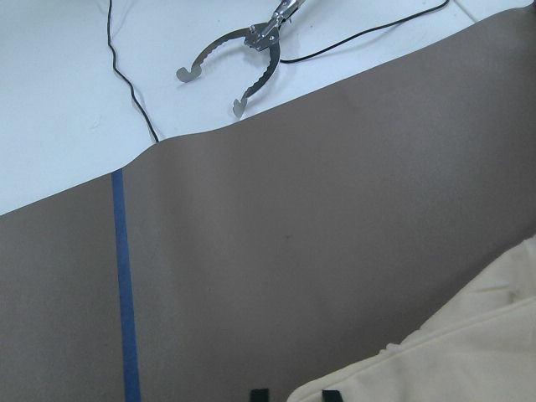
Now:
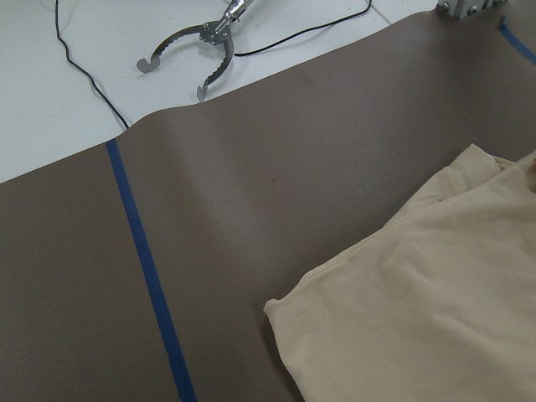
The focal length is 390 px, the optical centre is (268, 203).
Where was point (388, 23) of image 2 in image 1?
[472, 20]
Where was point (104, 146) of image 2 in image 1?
[109, 177]
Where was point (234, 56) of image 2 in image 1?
[279, 64]
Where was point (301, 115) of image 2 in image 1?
[333, 151]
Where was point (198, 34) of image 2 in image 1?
[243, 39]
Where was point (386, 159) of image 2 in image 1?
[440, 219]
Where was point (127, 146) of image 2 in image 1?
[133, 180]
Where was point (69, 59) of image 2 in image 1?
[114, 67]
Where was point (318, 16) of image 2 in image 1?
[384, 13]
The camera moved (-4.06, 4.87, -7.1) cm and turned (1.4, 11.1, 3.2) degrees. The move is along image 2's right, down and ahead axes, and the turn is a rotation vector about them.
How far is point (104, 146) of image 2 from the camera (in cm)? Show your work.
Match in image 1: (109, 177)
Lens distortion: small
Without the rotation = (109, 177) rotated by (-1.4, -11.1, -3.2) degrees = (11, 196)
Disparity in x = 11 − 104 = -93 px
Pixels from centre = 11 − 268 = -257 px
Depth = (focal length × move right − pixels from centre × move ahead) ÷ disparity = (390 × (-4.06) − (-257) × (-7.1)) ÷ (-93) = (-1583.4 − 1824.7) ÷ (-93) = -3408.1 ÷ (-93) = 36.6 cm
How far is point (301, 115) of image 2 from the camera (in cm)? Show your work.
Match in image 1: (333, 151)
Lens distortion: small
Without the rotation = (333, 151) rotated by (-1.4, -11.1, -3.2) degrees = (254, 160)
Disparity in x = 254 − 301 = -47 px
Pixels from centre = 254 − 268 = -14 px
Depth = (focal length × move right − pixels from centre × move ahead) ÷ disparity = (390 × (-4.06) − (-14) × (-7.1)) ÷ (-47) = (-1583.4 − 99.4) ÷ (-47) = -1682.8 ÷ (-47) = 35.8 cm
